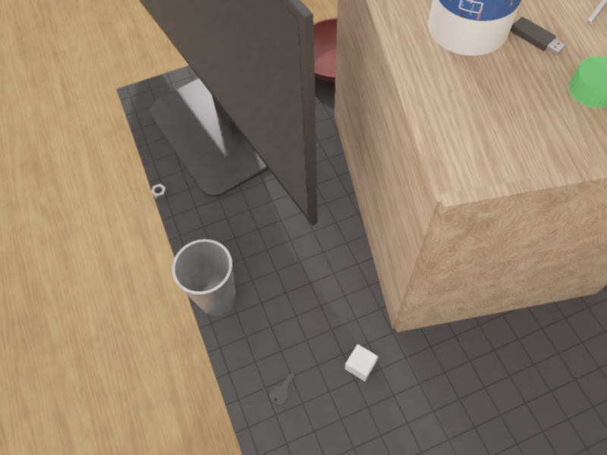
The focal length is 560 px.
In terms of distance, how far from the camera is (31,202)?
164.0cm

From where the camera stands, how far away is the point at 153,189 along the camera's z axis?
83.2cm

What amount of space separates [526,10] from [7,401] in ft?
4.627

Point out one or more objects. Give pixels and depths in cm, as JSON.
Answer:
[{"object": "nut", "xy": [157, 189], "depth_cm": 83.9}, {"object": "cup", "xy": [205, 274], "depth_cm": 74.1}, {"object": "block", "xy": [361, 362], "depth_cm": 68.1}, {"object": "key", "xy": [281, 391], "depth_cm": 69.4}]

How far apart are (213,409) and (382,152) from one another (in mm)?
953

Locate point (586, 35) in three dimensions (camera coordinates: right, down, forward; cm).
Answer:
(26.7, -18.1, 52.4)

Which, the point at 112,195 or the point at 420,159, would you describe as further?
the point at 112,195

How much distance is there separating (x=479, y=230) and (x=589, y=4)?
0.258 metres

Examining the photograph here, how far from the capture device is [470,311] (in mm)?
707

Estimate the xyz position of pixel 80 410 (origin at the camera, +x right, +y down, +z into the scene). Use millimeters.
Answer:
(-542, 446, 1353)

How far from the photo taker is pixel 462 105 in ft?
1.604

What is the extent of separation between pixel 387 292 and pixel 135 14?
66.92 inches

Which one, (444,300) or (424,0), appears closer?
(424,0)

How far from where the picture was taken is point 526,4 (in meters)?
0.546

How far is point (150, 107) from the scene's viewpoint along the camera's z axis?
908 mm

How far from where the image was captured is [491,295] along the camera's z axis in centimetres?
66.5

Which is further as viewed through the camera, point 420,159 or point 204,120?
point 204,120

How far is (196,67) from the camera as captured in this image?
0.809 meters
